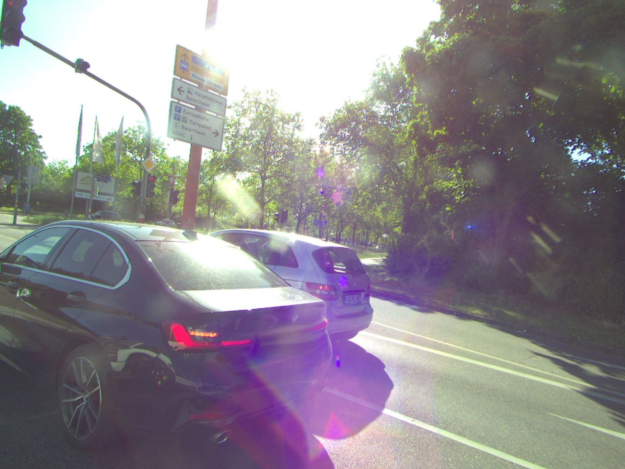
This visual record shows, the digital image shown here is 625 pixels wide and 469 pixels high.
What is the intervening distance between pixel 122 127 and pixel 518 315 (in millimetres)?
36085

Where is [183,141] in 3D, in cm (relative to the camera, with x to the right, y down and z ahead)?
(-426, -295, 1303)

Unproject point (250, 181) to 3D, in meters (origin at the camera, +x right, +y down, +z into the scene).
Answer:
(-6.56, -5.39, 41.62)

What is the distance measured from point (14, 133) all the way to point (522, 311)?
235 ft

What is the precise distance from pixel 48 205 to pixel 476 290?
6615 cm

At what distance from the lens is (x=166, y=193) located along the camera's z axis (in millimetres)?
72740

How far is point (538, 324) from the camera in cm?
1004

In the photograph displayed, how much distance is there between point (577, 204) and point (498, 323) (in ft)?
24.4

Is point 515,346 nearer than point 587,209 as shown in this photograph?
Yes

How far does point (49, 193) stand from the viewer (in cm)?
6213

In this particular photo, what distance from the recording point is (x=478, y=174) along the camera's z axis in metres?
11.8

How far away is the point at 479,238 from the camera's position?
16815 millimetres

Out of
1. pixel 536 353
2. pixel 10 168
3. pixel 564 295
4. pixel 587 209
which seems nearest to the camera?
pixel 536 353

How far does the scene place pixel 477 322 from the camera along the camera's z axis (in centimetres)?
1053

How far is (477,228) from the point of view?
55.0 ft

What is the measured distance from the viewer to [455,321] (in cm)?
1011

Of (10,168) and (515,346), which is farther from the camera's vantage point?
(10,168)

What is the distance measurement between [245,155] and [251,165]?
2725 millimetres

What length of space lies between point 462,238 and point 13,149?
204 ft

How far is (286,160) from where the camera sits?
3318 cm

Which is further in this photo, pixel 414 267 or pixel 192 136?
pixel 414 267

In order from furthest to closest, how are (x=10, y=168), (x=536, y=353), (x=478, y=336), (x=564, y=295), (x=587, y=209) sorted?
(x=10, y=168) → (x=587, y=209) → (x=564, y=295) → (x=478, y=336) → (x=536, y=353)

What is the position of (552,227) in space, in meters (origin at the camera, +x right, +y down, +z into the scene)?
(9.57, -0.27, 15.08)
